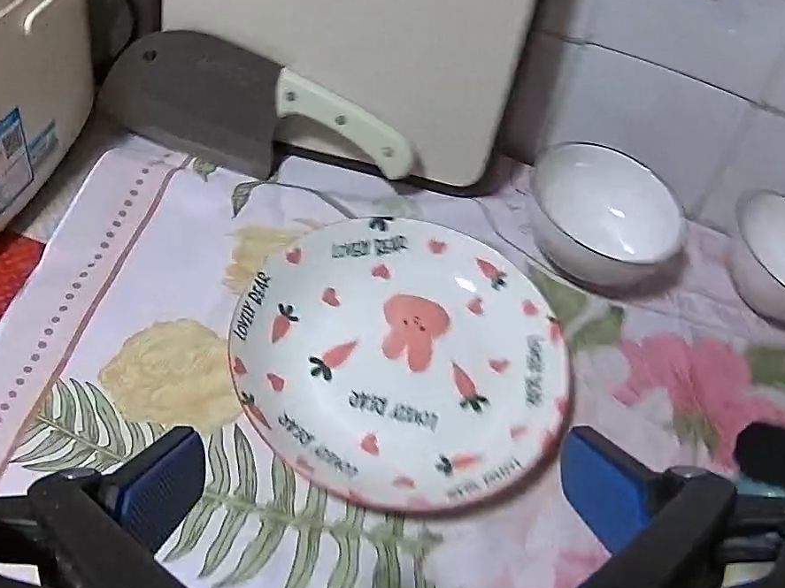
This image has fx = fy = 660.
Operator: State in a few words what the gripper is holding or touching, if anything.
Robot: Nothing; the jaws are open.
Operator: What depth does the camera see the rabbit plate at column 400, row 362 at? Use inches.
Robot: 15.6
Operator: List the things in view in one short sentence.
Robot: There is a patterned plate, two white bowls, a cleaver, a cutting board, part of a cream-coloured object with a label, and a floral tablecloth against a tiled wall.
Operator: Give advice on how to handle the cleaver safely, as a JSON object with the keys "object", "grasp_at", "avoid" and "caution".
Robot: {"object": "cleaver", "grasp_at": "the pale handle", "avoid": "the blade edge", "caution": "grip firmly, move slowly and keep the blade away from people"}
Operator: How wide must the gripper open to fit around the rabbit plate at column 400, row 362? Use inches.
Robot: 7.8
